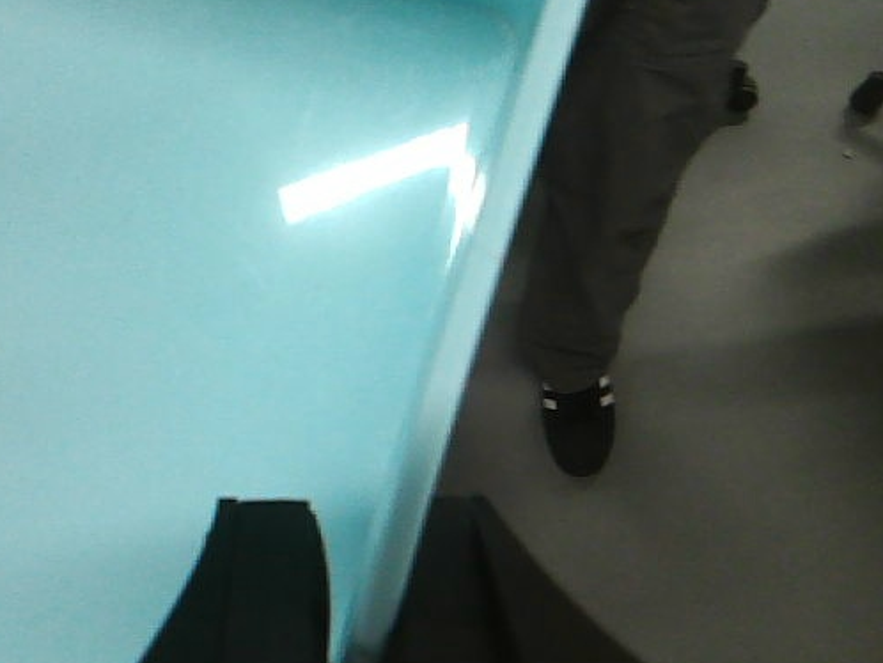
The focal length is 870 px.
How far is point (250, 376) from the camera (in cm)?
18.9
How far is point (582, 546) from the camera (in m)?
1.224
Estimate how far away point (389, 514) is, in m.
0.100
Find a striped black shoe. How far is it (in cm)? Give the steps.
Location: (577, 419)
Edge pixels: (576, 392), (586, 475)
Span in pixels = √((586 − 576)² + (475 − 392)²) = 84 px
True span ≈ 11.8 cm
Distance = focal length × true span ÷ span in pixels = 870 × 11.8 ÷ 84 = 122.2 cm
